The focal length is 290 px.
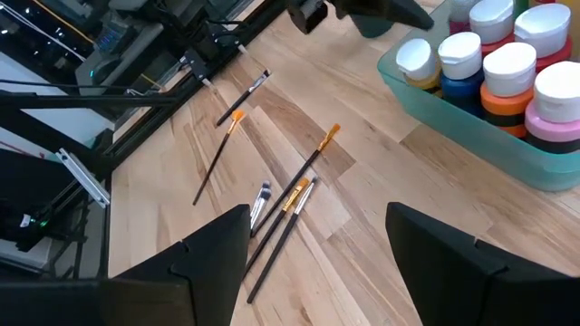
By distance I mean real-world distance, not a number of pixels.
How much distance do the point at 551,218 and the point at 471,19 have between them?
155 millimetres

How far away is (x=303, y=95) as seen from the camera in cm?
44.2

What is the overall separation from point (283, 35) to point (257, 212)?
0.387 meters

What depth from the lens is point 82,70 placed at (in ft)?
3.876

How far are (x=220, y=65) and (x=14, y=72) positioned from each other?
3297 millimetres

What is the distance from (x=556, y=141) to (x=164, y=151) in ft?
1.927

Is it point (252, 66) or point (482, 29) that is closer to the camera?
point (482, 29)

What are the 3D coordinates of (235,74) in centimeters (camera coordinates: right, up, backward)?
(-12.4, 18.0, -60.1)

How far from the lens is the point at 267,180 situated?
383 mm

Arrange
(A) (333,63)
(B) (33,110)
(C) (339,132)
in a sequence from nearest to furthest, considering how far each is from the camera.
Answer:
(C) (339,132) → (A) (333,63) → (B) (33,110)

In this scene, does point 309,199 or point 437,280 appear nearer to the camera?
point 437,280

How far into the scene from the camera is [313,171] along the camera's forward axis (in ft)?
1.151

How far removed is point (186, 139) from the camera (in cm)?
56.4

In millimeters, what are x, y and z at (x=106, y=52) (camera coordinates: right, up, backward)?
(-659, 382, -1011)

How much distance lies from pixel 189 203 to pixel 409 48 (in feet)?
1.199

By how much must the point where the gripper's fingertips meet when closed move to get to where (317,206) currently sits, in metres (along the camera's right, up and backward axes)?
(0.014, -0.029, -0.211)

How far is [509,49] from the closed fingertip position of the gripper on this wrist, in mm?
166

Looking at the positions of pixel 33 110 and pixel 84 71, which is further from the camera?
pixel 84 71

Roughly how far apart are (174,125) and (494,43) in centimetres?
58.0

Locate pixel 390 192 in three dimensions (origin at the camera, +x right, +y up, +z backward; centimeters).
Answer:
(9.2, -2.9, -28.4)

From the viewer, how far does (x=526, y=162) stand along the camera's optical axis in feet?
0.659

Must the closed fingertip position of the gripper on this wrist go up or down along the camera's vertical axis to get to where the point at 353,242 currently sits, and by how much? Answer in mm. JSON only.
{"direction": "down", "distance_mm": 56}

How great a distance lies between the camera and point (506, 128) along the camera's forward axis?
206 mm

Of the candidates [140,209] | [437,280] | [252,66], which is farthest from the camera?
[252,66]

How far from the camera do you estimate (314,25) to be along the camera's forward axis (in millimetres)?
267

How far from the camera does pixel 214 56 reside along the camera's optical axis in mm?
641

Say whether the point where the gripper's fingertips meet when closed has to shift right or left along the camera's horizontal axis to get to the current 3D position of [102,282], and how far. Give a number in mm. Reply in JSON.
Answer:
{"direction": "left", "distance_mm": 34}
